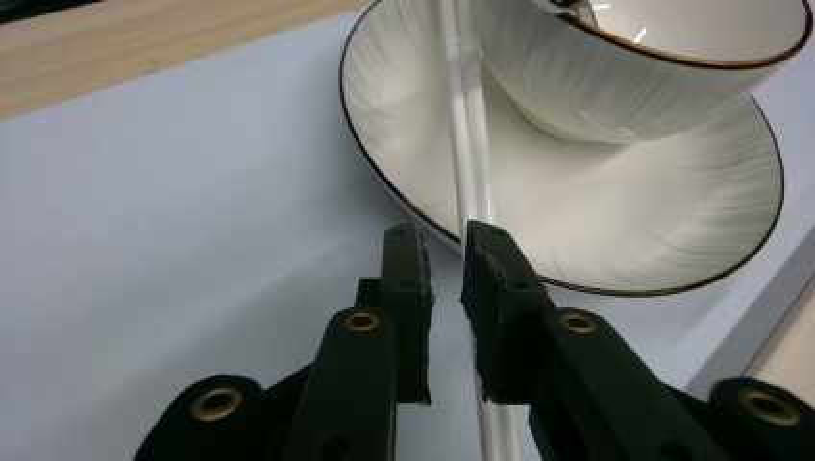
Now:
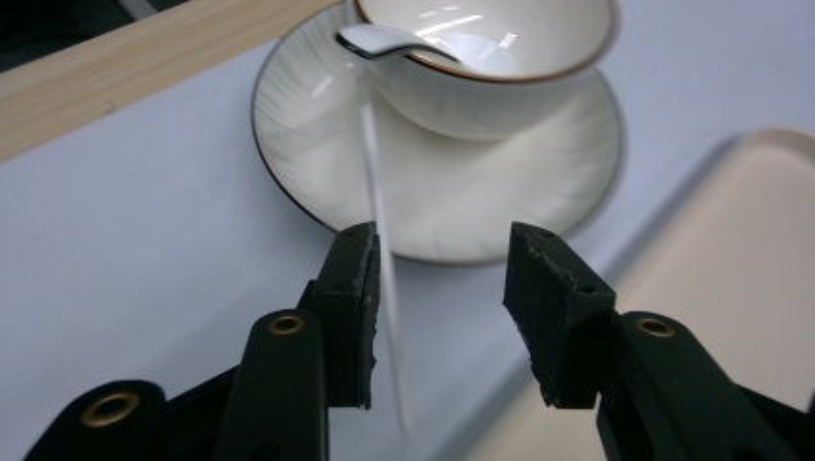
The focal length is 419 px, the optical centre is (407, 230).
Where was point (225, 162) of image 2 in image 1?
[290, 141]
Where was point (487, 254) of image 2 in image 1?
[625, 283]
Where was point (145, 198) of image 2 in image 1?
[191, 173]
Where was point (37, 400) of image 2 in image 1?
[33, 421]
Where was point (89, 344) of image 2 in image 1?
[108, 351]
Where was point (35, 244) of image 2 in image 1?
[52, 216]
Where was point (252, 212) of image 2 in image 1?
[321, 203]
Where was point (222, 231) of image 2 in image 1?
[283, 222]
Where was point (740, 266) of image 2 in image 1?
out of view
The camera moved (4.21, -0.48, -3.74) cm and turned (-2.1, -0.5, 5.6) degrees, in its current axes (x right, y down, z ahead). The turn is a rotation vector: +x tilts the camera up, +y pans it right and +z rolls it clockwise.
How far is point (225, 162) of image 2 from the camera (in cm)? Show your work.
In image 1: (290, 141)
Lens distortion: small
Corrected for the turn = (290, 141) rotated by (2.1, 0.5, -5.6) degrees = (284, 137)
Shift in x = 284 − 225 = 59 px
Pixels from centre = 284 − 407 = -123 px
Depth = (focal length × move right − pixels from centre × move ahead) / shift = (419 × 4.21 − (-123) × (-3.74)) / 59 = (1763.99 − 460.02) / 59 = 1303.97 / 59 = 22.1 cm
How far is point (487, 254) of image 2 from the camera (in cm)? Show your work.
In image 1: (625, 283)
Lens distortion: small
Corrected for the turn = (625, 283) rotated by (2.1, 0.5, -5.6) degrees = (632, 246)
Shift in x = 632 − 487 = 145 px
Pixels from centre = 632 − 407 = 225 px
Depth = (focal length × move right − pixels from centre × move ahead) / shift = (419 × 4.21 − 225 × (-3.74)) / 145 = (1763.99 − (-841.5)) / 145 = 2605.49 / 145 = 18.0 cm
